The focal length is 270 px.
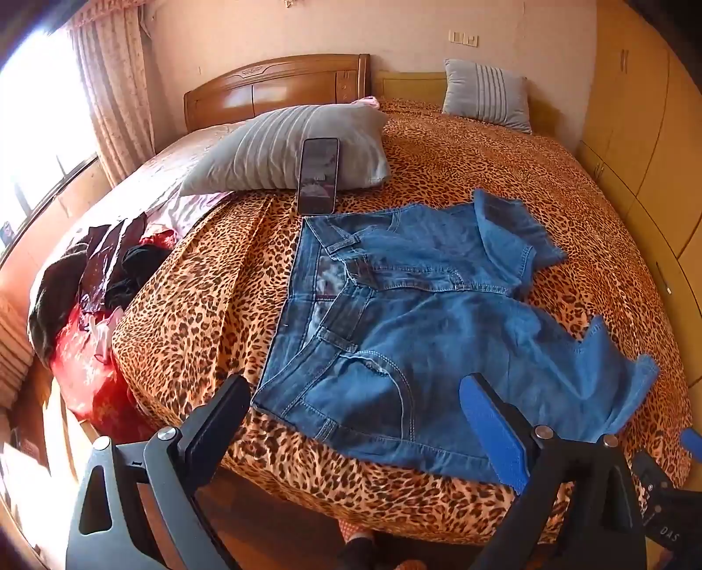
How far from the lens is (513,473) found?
6.2cm
